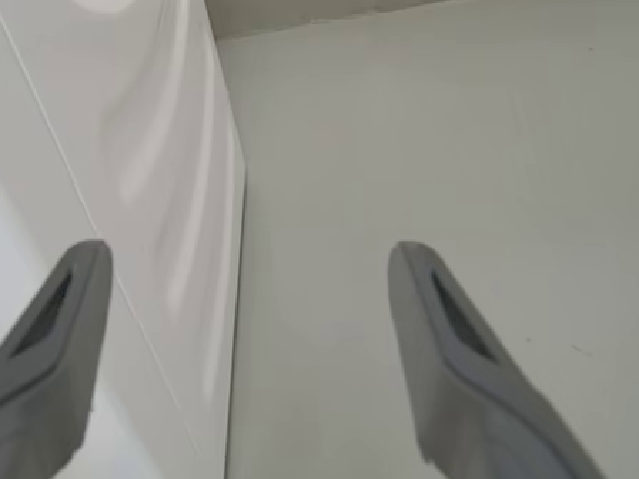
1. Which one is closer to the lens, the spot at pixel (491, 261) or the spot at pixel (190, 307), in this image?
spot at pixel (190, 307)
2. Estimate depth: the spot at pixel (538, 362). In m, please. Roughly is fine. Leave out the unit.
0.58
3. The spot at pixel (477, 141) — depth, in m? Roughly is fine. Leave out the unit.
0.78
